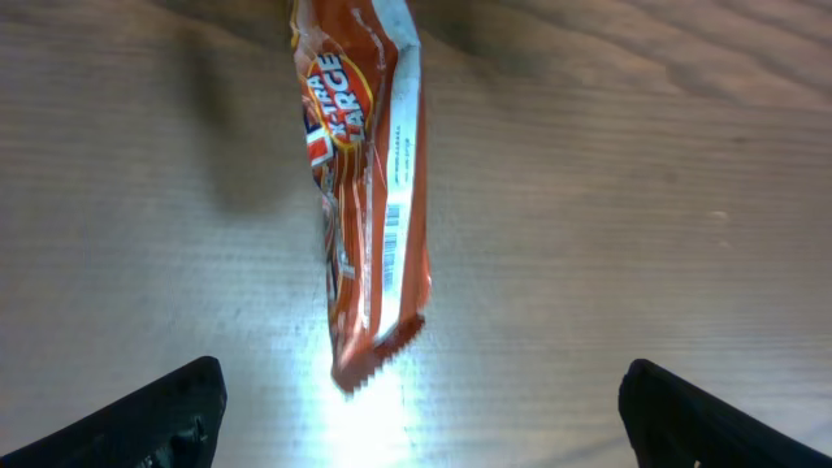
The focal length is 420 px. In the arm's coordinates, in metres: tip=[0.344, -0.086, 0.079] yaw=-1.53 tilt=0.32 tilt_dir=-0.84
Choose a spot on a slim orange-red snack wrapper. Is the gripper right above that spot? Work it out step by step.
Slim orange-red snack wrapper: at (356, 46)
Spot straight below the gripper: (380, 294)
Offset right in the picture ≈ -0.005 m
Offset up in the picture ≈ 0.080 m
Picture right, in the arm's axes = (cos(yaw), sin(yaw)) = (cos(-1.53), sin(-1.53)) = (0.041, -0.999)
Picture up, in the arm's axes = (-sin(yaw), cos(yaw)) = (0.999, 0.041)
Move = offset right × picture right + offset up × picture up = -0.005 × (0.041, -0.999) + 0.080 × (0.999, 0.041) = (0.080, 0.008) m
Goal = tip + move = (0.344, -0.086) + (0.080, 0.008) = (0.424, -0.078) m
Distance to move = √(0.080² + 0.008²) = 0.080 m
Lined up (within 0.02 m)? 0.080 ≥ 0.02, so no
